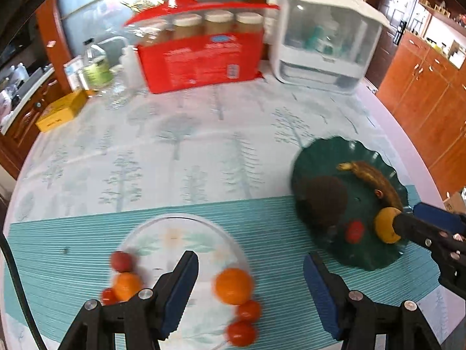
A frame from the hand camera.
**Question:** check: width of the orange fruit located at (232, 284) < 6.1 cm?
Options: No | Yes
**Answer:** Yes

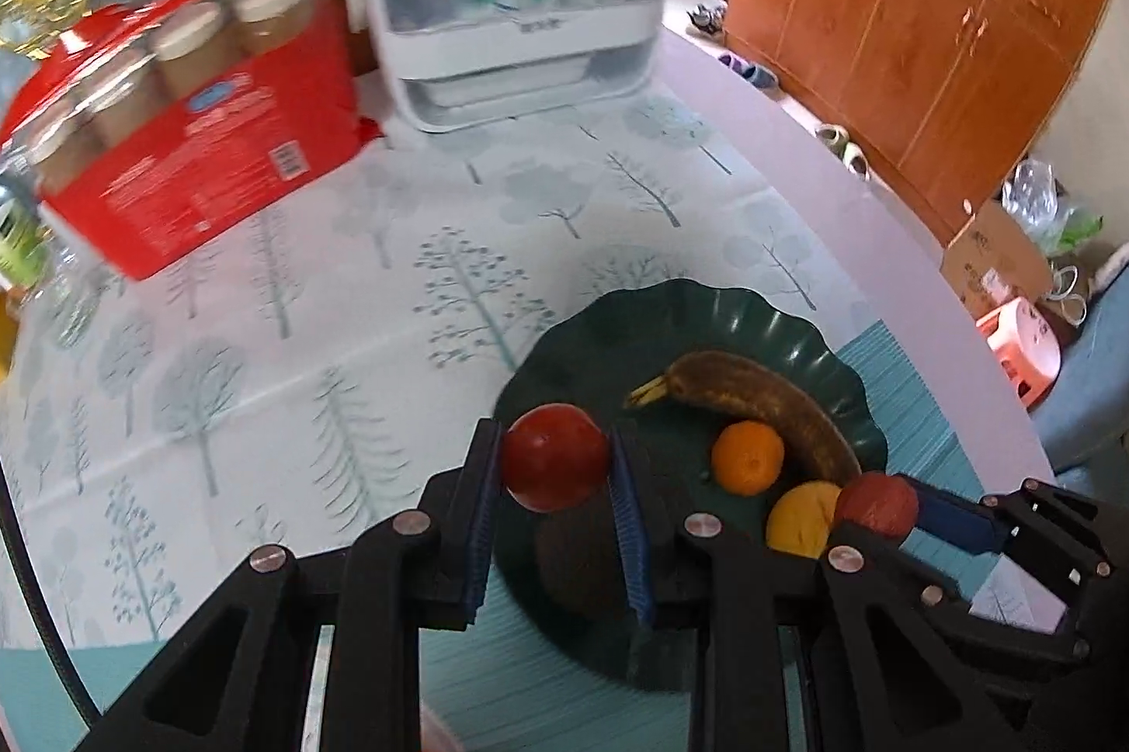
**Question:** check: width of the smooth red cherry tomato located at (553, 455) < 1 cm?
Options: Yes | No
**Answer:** No

